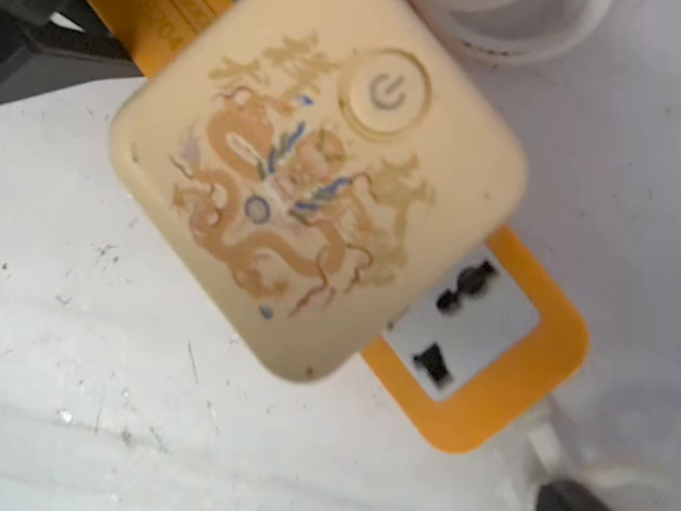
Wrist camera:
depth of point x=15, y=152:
20 centimeters
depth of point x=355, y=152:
11 centimeters
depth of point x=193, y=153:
11 centimeters
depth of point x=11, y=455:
21 centimeters
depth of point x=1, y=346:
21 centimeters
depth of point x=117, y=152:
11 centimeters
